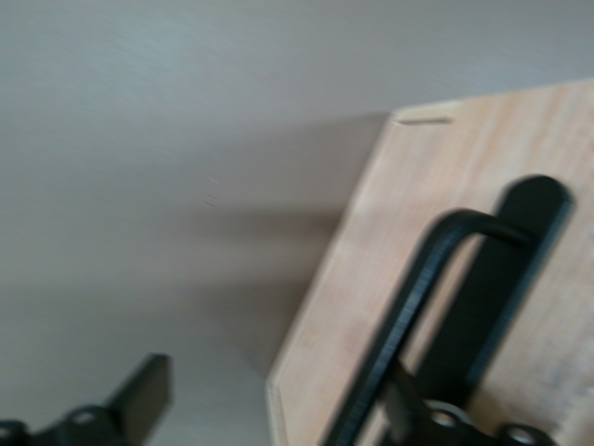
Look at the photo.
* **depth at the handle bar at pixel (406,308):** 0.124 m
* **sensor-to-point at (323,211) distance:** 0.378 m
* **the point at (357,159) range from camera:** 0.370 m
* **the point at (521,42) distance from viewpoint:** 0.370 m
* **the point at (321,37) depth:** 0.334 m
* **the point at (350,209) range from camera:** 0.378 m
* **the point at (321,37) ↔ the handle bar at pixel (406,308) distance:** 0.294 m
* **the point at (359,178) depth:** 0.376 m
